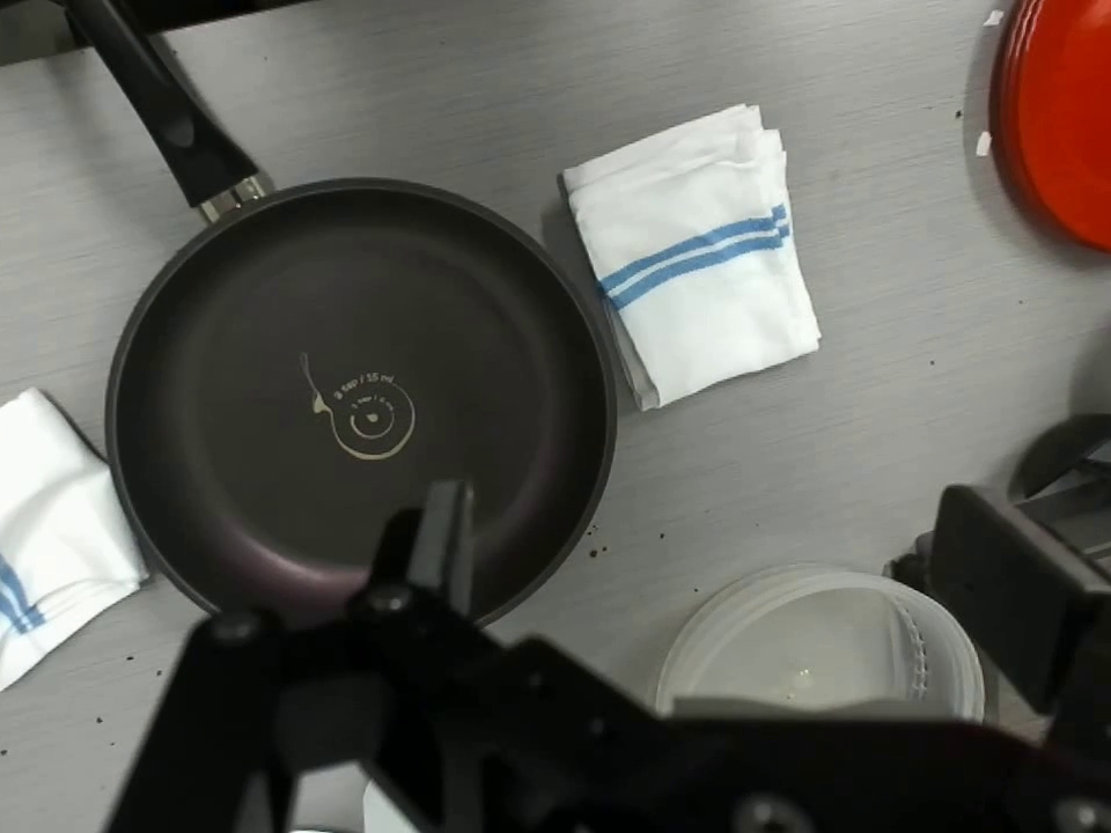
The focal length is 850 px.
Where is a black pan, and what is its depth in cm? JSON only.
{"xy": [360, 356], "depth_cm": 56.2}
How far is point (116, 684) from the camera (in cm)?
60.0
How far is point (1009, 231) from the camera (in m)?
0.629
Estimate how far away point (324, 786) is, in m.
0.648
